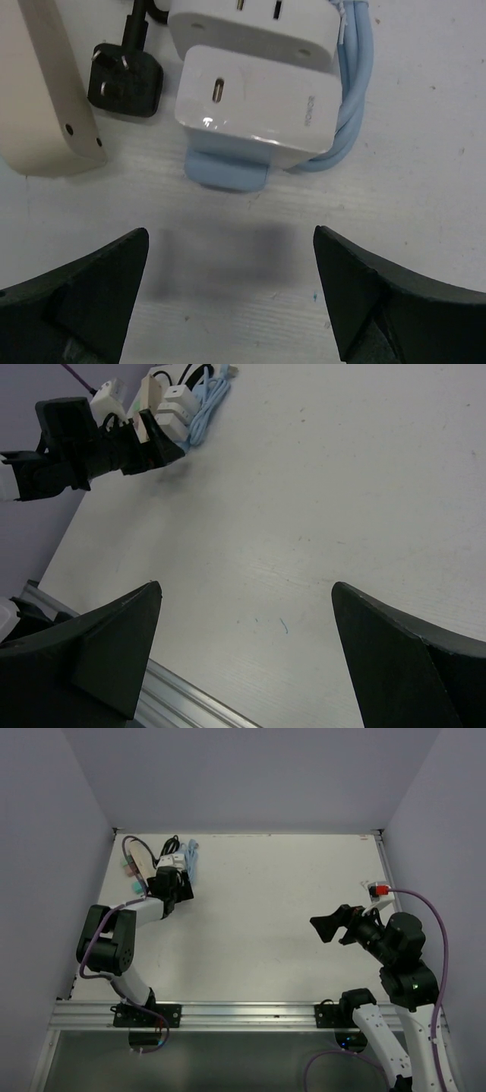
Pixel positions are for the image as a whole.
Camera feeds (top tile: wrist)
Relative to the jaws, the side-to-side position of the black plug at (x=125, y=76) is 5.7 centimetres left.
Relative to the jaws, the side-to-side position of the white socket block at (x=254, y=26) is 1.1 centimetres right.
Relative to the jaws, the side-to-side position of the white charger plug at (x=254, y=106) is 1.0 centimetres right.
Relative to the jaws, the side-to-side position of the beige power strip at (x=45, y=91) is 8.1 centimetres left.
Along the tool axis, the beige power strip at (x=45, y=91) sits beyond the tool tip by 3.7 centimetres.
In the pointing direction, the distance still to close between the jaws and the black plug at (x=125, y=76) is 6.8 centimetres.
